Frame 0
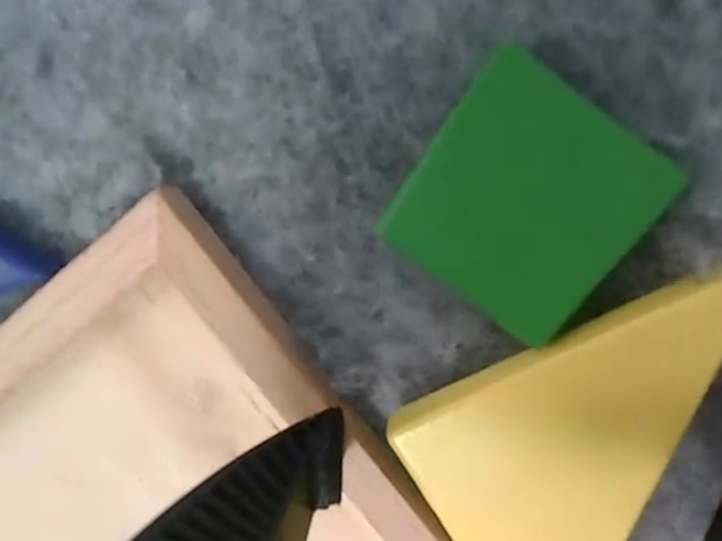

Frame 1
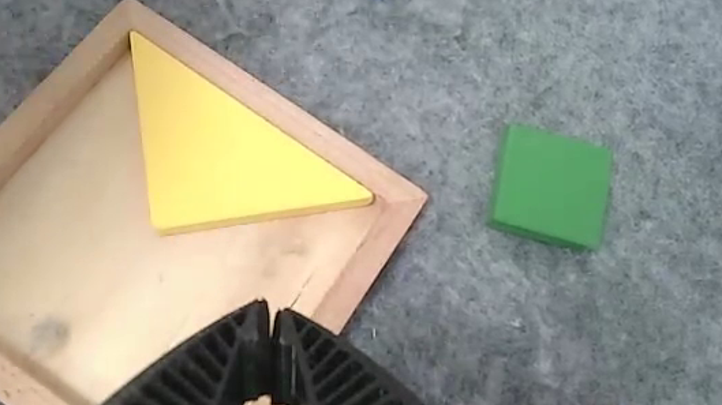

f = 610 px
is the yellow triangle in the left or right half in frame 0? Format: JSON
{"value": "right"}
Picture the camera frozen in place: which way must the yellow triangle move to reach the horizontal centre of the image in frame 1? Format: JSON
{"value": "right"}
